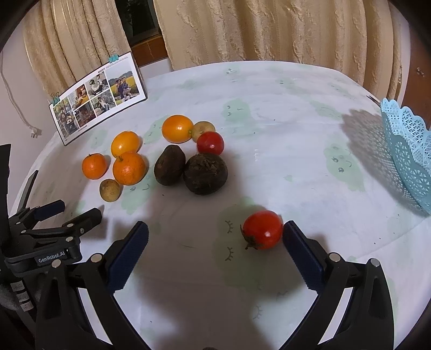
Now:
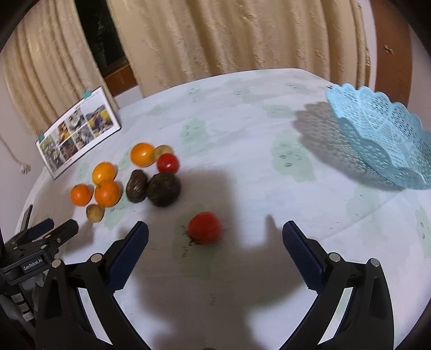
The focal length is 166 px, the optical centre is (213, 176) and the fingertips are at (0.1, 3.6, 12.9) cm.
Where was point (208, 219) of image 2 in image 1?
[271, 219]
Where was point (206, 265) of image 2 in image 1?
[257, 273]
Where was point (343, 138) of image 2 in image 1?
[385, 153]
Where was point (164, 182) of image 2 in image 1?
[210, 166]
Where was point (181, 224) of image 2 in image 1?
[226, 219]
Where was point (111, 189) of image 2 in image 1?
[136, 165]
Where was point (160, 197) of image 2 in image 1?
[203, 183]
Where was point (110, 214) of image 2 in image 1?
[129, 193]
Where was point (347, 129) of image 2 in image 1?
[399, 147]
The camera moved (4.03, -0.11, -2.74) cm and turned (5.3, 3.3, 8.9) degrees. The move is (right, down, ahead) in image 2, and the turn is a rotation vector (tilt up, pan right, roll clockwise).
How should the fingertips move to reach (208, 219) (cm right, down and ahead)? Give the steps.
In image 1: (271, 219)
Lens distortion: small
Without the rotation = (271, 219) rotated by (-5.3, -3.3, -8.9) degrees = (269, 226)
Parallax in x = 269 - 208 = 61 px
Pixels from centre = 269 - 213 = 56 px
Depth = (focal length · move right - pixels from centre · move ahead) / parallax = (166 · 4.03 - 56 · (-2.74)) / 61 = (668.98 - (-153.44)) / 61 = 822.42 / 61 = 13.5 cm
Right of the camera = (x - centre x) · depth / focal length = (208 - 213) · 13.5 / 166 = -0.4 cm
Down from the camera = (y - centre y) · depth / focal length = (219 - 176) · 13.5 / 166 = 3.5 cm
Offset = (right, down, depth) - fingertips = (-0.4, 3.5, 13.5) - (0.1, 3.6, 12.9) = (-0.5, -0.1, 0.6) cm
Would closing now pinch that exact spot? maybe
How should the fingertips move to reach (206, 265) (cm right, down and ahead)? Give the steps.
In image 1: (257, 273)
Lens distortion: too large to triangulate
Depth ≈ 12.2 cm
Right of the camera ≈ -0.6 cm
Down from the camera ≈ 7.3 cm
Offset = (right, down, depth) - fingertips = (-0.6, 7.3, 12.2) - (0.1, 3.6, 12.9) = (-0.7, 3.7, -0.7) cm
Would closing now pinch that exact spot? no
